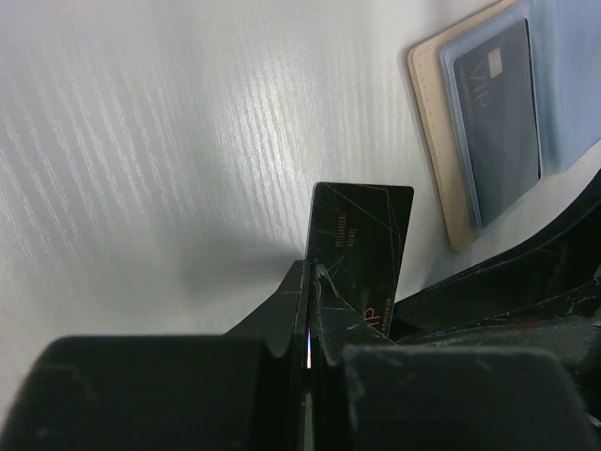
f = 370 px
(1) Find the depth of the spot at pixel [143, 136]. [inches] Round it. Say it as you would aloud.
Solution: four inches
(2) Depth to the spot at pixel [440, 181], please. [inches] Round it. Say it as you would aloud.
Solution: seven inches
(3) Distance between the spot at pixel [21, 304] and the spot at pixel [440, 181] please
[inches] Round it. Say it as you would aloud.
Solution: seven inches
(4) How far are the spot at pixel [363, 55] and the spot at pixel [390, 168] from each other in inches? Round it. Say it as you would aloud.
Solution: two inches
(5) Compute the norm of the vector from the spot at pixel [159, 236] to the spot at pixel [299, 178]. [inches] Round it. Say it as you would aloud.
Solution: two inches
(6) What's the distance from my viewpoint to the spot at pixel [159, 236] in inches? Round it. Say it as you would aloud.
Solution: five inches
